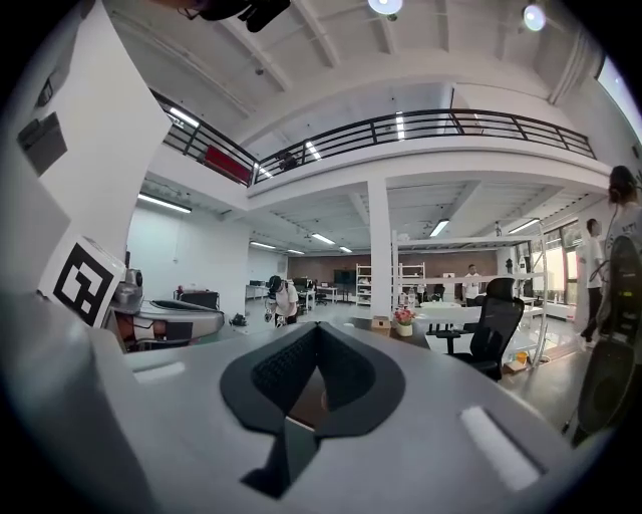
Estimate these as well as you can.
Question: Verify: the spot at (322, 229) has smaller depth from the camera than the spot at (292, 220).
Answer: no

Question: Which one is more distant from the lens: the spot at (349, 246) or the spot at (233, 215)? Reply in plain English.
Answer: The spot at (349, 246) is more distant.

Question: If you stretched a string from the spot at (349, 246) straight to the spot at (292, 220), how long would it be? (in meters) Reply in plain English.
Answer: I get 2.71 m.

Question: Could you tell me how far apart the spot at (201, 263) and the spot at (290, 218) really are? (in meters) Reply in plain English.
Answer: About 2.39 m, straight-line.

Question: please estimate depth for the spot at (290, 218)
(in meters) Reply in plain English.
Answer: Approximately 3.68 m.

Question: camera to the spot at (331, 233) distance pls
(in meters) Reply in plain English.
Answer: The depth is 4.89 m.

